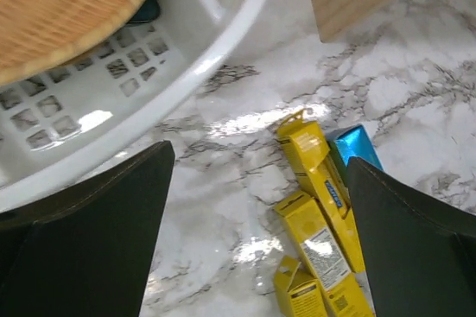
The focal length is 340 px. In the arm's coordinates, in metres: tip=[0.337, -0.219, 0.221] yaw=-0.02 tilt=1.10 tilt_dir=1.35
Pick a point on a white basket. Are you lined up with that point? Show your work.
White basket: at (62, 120)
Spot straight below the gripper: (190, 176)
Gap right in the picture ≈ -0.115 m
Gap up in the picture ≈ 0.048 m
Picture right, in the arm's axes = (cos(yaw), sin(yaw)) = (cos(-0.02), sin(-0.02)) = (1.000, -0.020)
Picture up, in the arm's axes = (-sin(yaw), cos(yaw)) = (0.020, 1.000)
Move = gap right × picture right + gap up × picture up = -0.115 × (1.000, -0.020) + 0.048 × (0.020, 1.000) = (-0.114, 0.050) m
Goal = tip + move = (0.337, -0.219) + (-0.114, 0.050) = (0.223, -0.169) m
Distance to move = √((-0.114)² + 0.050²) = 0.124 m
Lined up (within 0.02 m)? 0.124 ≥ 0.02, so no
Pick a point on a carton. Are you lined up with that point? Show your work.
Carton: at (296, 287)
Spot straight below the gripper: (190, 176)
Gap right in the picture ≈ 0.097 m
Gap up in the picture ≈ -0.104 m
Picture right, in the arm's axes = (cos(yaw), sin(yaw)) = (cos(-0.02), sin(-0.02)) = (1.000, -0.020)
Picture up, in the arm's axes = (-sin(yaw), cos(yaw)) = (0.020, 1.000)
Move = gap right × picture right + gap up × picture up = 0.097 × (1.000, -0.020) + (-0.104) × (0.020, 1.000) = (0.095, -0.106) m
Goal = tip + move = (0.337, -0.219) + (0.095, -0.106) = (0.432, -0.325) m
Distance to move = √(0.095² + (-0.106)²) = 0.142 m
Lined up (within 0.02 m)? 0.142 ≥ 0.02, so no
